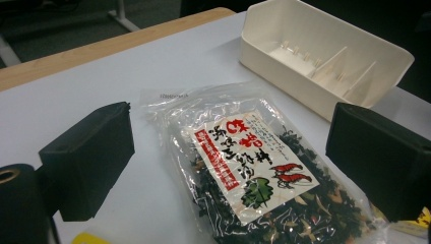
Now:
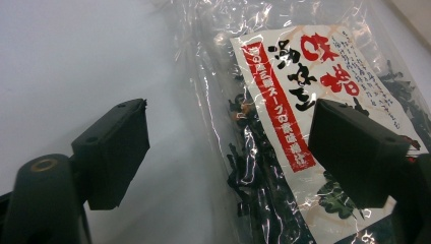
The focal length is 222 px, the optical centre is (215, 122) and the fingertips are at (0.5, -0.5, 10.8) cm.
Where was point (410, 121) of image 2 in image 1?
[295, 155]
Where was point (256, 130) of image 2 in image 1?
[206, 173]
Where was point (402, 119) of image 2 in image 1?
[289, 154]
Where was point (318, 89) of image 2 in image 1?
[238, 147]
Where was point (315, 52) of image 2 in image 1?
[235, 128]
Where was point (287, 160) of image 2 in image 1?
[223, 185]
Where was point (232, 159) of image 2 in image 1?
[195, 191]
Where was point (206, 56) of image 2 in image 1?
[176, 141]
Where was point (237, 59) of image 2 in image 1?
[192, 140]
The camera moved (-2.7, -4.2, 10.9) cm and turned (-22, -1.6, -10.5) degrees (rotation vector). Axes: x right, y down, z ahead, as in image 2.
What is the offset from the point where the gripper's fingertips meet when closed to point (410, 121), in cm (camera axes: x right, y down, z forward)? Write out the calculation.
Match in image 1: (295, 155)
Lens distortion: small
Without the rotation = (295, 155) rotated by (22, 1.6, 10.5) degrees = (303, 84)
Disparity in x = 303 - 410 = -107 px
Pixels from centre = 303 - 215 = 88 px
Depth = (focal length · move right - pixels from centre · move ahead) / disparity = (222 · (-2.7) - 88 · 10.9) / (-107) = (-599.4 - 959.2) / (-107) = -1558.6 / (-107) = 14.6 cm
Right of the camera ≈ 13.0 cm
Down from the camera ≈ -0.1 cm
From the fingertips = (right, down, depth) - fingertips = (13.0, -0.1, 14.6) - (0.5, -0.5, 10.8) = (12.5, 0.4, 3.8) cm
If I closed now, would that point be between the fingertips? no
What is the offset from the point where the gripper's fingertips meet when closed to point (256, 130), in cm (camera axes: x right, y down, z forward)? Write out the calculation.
Match in image 1: (206, 173)
Lens distortion: small
Without the rotation = (206, 173) rotated by (22, 1.6, 10.5) degrees = (211, 85)
Disparity in x = 211 - 256 = -45 px
Pixels from centre = 211 - 215 = -4 px
Depth = (focal length · move right - pixels from centre · move ahead) / disparity = (222 · (-2.7) - (-4) · 10.9) / (-45) = (-599.4 - (-43.6)) / (-45) = -555.8 / (-45) = 12.4 cm
Right of the camera = (x - centre x) · depth / focal length = (256 - 215) · 12.4 / 222 = 2.3 cm
Down from the camera = (y - centre y) · depth / focal length = (130 - 122) · 12.4 / 222 = 0.4 cm
From the fingertips = (right, down, depth) - fingertips = (2.3, 0.4, 12.4) - (0.5, -0.5, 10.8) = (1.8, 0.9, 1.6) cm
If I closed now, would that point be between the fingertips? maybe
